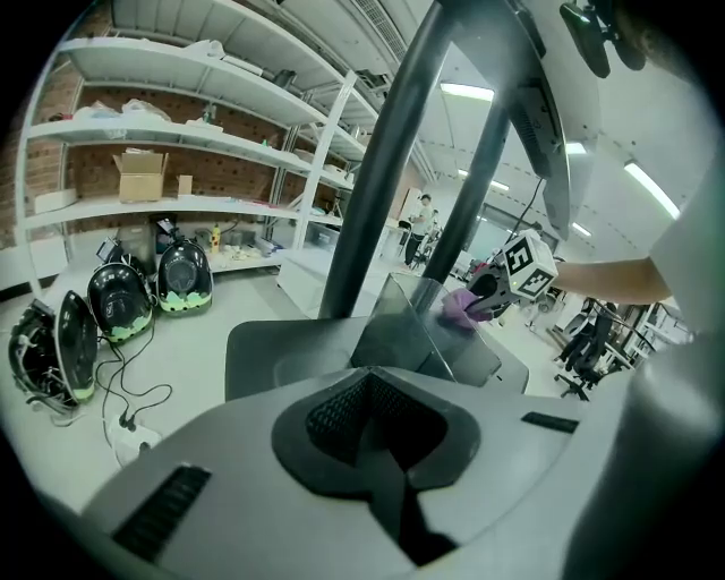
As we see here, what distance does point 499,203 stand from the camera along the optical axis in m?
4.222

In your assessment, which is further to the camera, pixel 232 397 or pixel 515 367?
pixel 515 367

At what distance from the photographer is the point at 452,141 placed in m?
2.706

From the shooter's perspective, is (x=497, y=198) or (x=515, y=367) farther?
(x=497, y=198)

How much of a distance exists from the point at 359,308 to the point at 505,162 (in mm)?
4215

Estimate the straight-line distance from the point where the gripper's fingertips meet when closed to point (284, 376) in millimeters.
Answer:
84

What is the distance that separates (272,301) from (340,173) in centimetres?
160.6

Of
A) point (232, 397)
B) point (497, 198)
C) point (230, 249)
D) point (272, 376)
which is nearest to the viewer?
point (232, 397)

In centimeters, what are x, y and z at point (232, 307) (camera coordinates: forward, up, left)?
(96.4, -15.0, 88.9)

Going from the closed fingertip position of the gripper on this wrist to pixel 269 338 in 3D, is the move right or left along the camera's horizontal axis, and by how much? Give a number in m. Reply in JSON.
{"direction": "left", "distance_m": 0.106}

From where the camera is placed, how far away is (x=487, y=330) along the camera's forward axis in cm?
199.1

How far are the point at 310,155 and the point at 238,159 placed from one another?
726 mm

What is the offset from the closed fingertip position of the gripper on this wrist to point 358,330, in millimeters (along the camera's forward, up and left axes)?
(112, -7, 18)

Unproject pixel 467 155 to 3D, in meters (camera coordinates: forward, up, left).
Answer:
(3.010, 2.955, -2.296)

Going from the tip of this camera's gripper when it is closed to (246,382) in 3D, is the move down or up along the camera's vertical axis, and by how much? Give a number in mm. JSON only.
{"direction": "down", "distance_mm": 24}

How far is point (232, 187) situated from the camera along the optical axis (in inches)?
50.75

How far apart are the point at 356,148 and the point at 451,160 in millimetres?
3440

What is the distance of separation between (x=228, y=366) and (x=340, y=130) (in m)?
1.872

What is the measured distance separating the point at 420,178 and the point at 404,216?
4.950 feet

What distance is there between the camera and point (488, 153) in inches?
9.13

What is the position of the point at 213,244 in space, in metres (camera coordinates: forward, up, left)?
(1.071, 0.325, 1.212)

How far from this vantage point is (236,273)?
132.1 cm

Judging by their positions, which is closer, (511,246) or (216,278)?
(511,246)

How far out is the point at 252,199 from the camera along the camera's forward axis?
1.509 metres

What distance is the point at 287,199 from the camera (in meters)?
1.832

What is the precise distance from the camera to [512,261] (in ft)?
0.787

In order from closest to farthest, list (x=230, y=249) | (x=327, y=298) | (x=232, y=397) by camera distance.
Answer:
(x=232, y=397) → (x=327, y=298) → (x=230, y=249)
